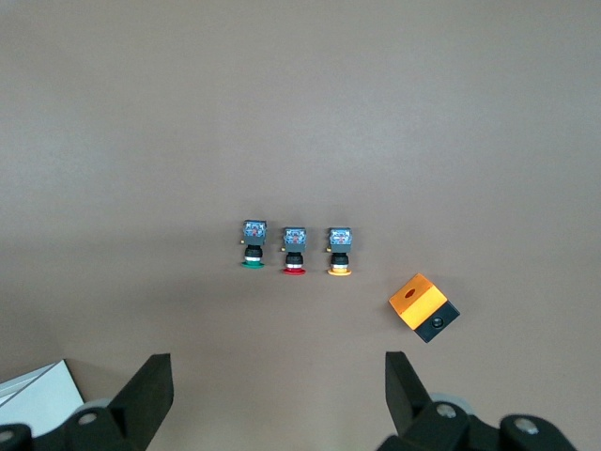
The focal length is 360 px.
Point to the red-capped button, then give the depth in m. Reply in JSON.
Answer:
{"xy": [293, 252], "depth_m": 0.603}

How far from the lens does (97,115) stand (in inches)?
23.33

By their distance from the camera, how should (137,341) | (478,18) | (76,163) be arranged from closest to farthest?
1. (478,18)
2. (76,163)
3. (137,341)

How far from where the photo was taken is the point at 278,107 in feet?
1.934

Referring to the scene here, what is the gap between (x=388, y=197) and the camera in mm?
611

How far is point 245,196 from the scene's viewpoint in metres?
0.612

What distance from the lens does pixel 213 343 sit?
2.130 ft

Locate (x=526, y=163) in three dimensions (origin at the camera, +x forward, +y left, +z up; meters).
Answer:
(0.600, -0.372, 0.107)

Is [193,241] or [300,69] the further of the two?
[193,241]

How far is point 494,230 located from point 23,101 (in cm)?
81.4

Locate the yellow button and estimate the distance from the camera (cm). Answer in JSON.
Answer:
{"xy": [338, 252], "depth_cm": 59.8}

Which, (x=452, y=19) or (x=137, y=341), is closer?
(x=452, y=19)

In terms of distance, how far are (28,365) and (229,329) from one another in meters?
0.374

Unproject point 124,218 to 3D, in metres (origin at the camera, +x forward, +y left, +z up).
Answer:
(0.617, 0.304, 0.015)

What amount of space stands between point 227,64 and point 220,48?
2.7 cm

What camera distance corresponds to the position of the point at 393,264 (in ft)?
2.059

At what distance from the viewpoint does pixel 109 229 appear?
2.035 feet

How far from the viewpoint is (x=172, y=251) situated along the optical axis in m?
0.625

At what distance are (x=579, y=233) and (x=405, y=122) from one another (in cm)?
35.8
